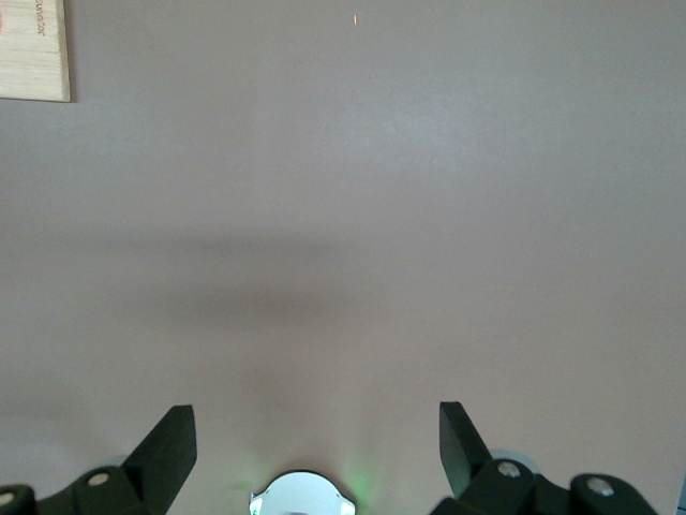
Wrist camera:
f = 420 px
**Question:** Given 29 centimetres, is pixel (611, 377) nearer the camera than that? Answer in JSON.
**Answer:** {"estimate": false}

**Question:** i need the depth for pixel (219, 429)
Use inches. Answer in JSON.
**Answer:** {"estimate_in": 28.7}

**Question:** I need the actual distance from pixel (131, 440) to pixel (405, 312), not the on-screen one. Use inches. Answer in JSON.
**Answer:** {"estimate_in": 21.4}

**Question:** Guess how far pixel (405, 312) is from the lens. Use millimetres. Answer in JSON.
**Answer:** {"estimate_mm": 677}

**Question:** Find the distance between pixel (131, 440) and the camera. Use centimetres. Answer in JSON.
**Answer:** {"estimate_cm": 73.9}

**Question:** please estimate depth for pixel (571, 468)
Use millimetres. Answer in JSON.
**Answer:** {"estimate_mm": 730}

